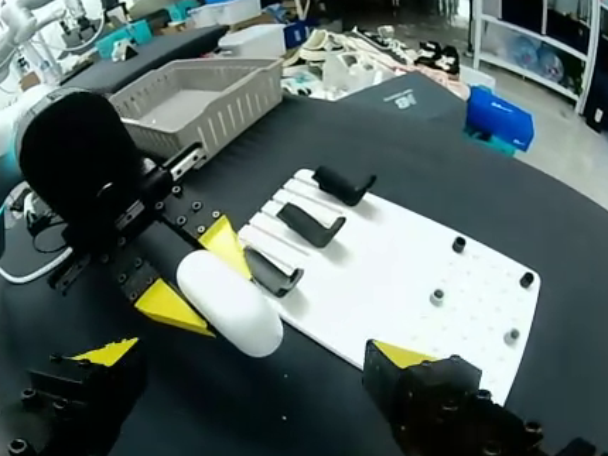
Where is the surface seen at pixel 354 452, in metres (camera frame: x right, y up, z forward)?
(0.044, -0.163, 0.172)

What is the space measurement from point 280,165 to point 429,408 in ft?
1.136

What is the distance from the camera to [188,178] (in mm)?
393

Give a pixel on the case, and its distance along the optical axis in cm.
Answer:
(229, 302), 10.9 cm

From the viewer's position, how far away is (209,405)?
204mm

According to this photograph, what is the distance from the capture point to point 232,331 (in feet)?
0.358

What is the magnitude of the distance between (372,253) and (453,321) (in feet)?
0.317

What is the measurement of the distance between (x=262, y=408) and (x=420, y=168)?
12.27 inches

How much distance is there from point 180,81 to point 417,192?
1.963ft

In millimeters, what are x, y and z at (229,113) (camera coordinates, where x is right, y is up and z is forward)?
(-105, 170, 408)

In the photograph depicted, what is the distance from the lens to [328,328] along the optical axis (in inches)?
9.09

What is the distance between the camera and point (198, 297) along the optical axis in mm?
113

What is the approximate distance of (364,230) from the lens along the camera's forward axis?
0.940ft

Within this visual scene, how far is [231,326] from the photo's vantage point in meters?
0.108

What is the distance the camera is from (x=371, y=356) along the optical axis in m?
0.109

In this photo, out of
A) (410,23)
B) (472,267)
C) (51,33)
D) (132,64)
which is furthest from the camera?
(410,23)

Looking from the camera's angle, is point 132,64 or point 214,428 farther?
point 132,64

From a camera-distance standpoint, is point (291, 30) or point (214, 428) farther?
point (291, 30)
